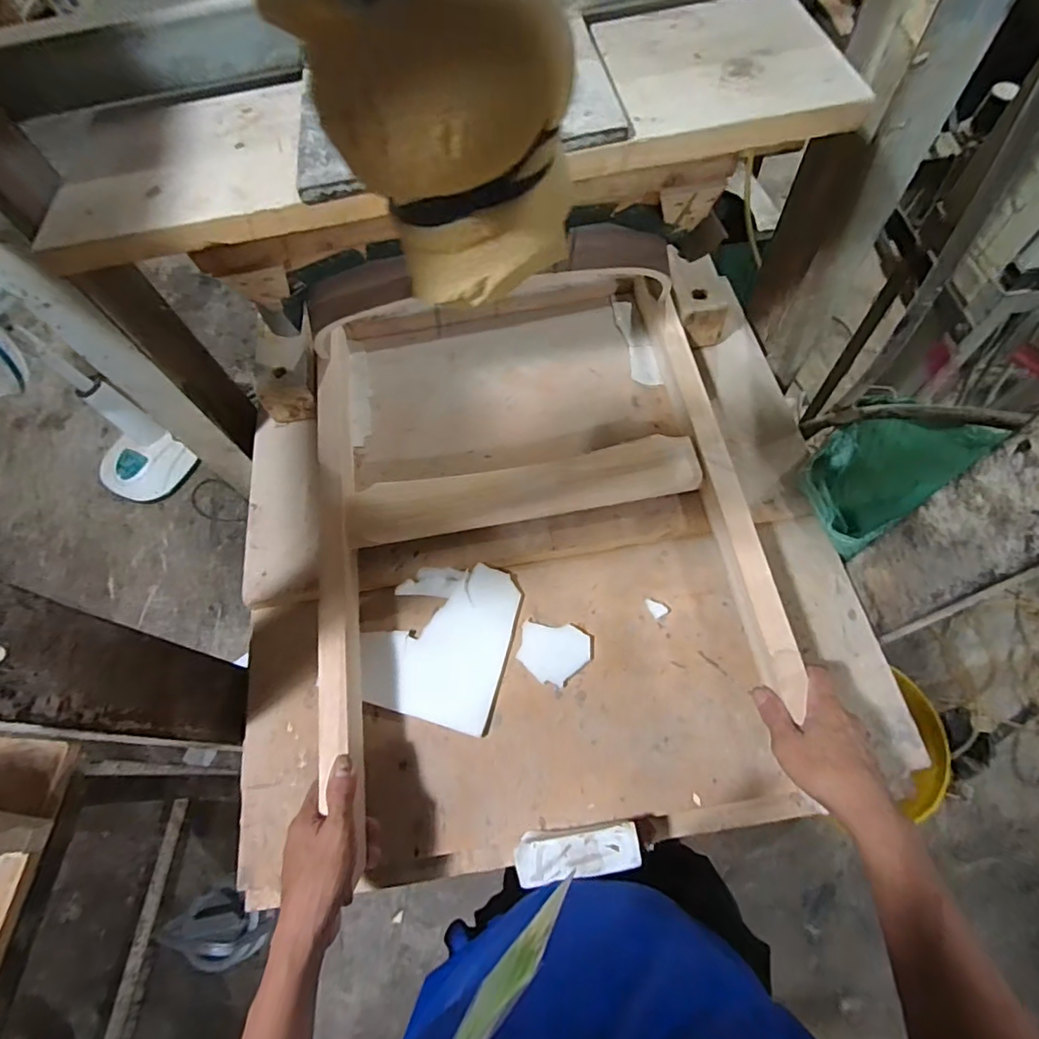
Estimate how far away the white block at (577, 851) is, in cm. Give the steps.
Edge pixels: (513, 863), (639, 842)
Actual size ≈ 13.0 cm
Size in pixels = √((639 − 513)² + (863 − 842)²) = 128 px
Focal length ≈ 530 px
Depth = focal length × actual size ÷ size in pixels = 530 × 13.0 ÷ 128 = 53.8 cm
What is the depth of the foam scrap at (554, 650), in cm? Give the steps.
Edge pixels: (516, 655), (592, 655)
Actual size ≈ 9.3 cm
Size in pixels = 592 − 516 = 76 px
Depth = focal length × actual size ÷ size in pixels = 530 × 9.3 ÷ 76 = 64.9 cm
